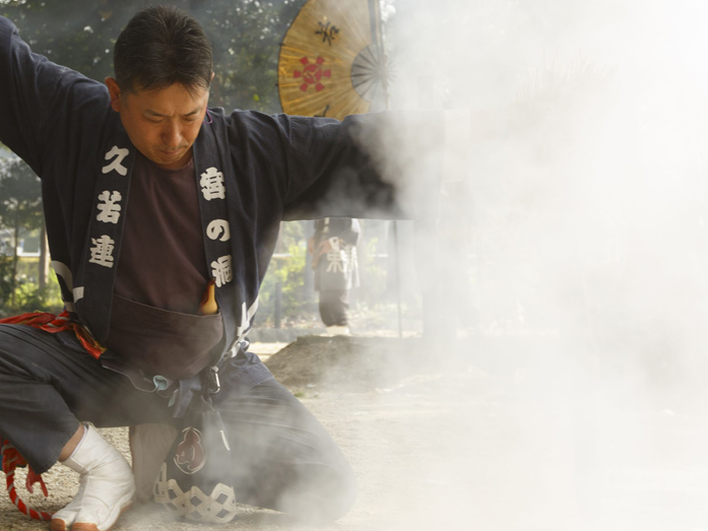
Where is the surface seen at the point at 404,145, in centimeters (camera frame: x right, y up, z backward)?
(12, 29, -230)

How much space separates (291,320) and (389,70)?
23.0 feet

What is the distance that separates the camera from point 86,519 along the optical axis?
2267 mm

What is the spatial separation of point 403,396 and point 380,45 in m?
2.18

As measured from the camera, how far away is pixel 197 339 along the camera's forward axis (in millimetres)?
2286

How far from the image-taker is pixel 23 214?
12262 millimetres

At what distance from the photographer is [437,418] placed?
12.9 feet

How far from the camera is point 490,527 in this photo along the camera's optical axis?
2.27m

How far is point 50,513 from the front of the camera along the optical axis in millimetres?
2418

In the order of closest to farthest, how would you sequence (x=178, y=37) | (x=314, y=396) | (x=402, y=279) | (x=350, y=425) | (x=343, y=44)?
(x=178, y=37) → (x=350, y=425) → (x=314, y=396) → (x=343, y=44) → (x=402, y=279)

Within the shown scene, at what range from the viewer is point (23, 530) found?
89.9 inches

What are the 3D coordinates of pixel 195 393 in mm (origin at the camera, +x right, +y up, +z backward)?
(-398, -320, -2380)

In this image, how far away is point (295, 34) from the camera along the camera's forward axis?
18.9 ft

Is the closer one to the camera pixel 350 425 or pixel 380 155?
pixel 380 155

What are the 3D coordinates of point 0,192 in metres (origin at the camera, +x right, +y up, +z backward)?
(-4.63, 0.96, -12.25)

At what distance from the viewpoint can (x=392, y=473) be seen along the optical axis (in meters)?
2.93

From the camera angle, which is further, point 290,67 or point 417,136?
point 290,67

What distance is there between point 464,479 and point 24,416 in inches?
49.6

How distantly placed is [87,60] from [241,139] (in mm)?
6244

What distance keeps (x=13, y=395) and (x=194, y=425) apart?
44 cm

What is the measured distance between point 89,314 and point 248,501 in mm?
646

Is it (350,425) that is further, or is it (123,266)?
(350,425)

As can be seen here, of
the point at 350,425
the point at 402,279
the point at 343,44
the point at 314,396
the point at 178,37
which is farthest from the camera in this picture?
the point at 402,279
